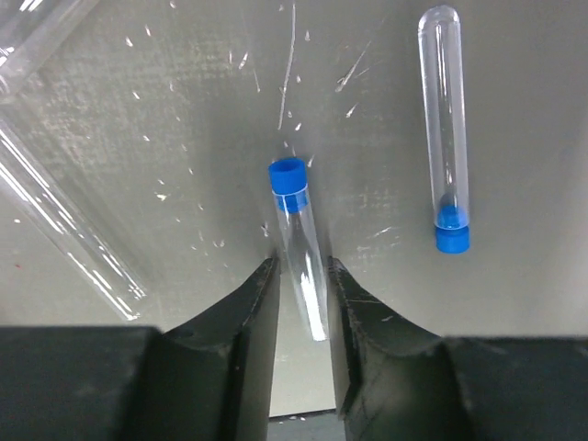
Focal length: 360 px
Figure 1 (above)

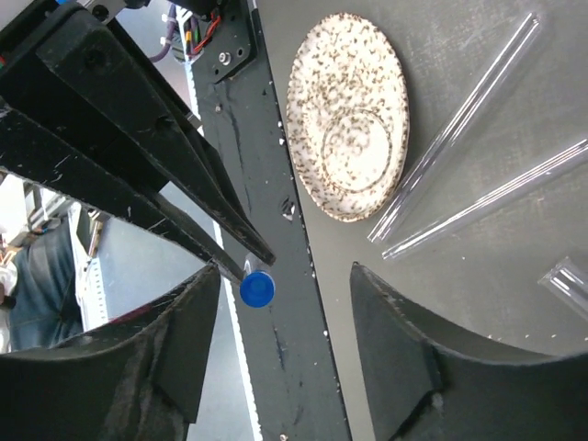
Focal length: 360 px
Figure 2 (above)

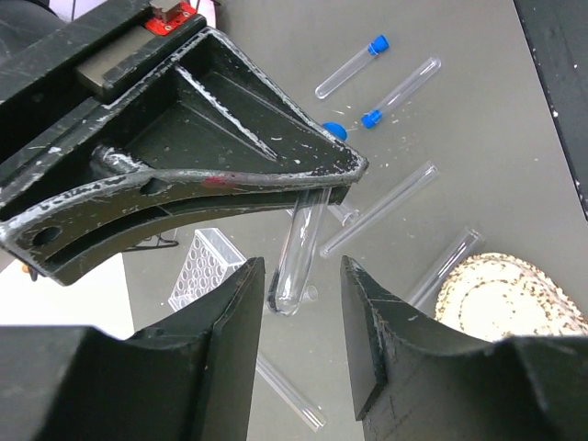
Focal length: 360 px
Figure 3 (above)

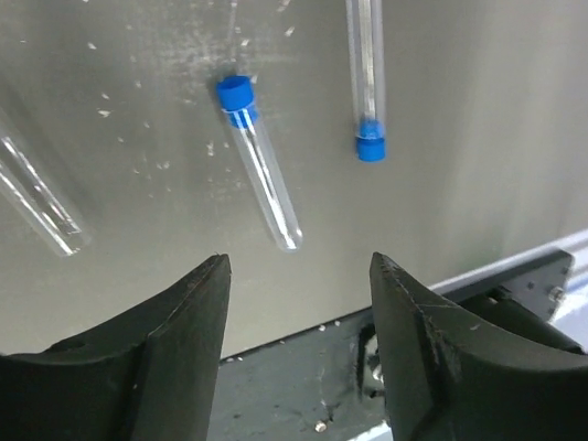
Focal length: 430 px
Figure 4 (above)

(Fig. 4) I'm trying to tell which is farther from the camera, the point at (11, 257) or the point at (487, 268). point at (487, 268)
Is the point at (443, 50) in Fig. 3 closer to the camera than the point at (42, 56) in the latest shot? no
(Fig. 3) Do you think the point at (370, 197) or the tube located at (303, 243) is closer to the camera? tube located at (303, 243)
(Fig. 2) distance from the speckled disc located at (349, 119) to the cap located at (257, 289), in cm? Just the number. 20.4
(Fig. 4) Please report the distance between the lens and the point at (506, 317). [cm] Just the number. 28.0
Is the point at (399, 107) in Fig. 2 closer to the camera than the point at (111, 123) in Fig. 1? no
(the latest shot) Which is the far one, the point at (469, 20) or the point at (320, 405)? point at (320, 405)
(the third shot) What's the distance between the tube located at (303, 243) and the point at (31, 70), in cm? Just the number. 9.8
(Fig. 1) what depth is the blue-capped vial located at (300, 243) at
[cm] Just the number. 14.3
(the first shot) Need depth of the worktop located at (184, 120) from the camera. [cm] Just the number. 12.2
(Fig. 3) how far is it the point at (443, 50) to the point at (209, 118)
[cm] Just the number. 26.0
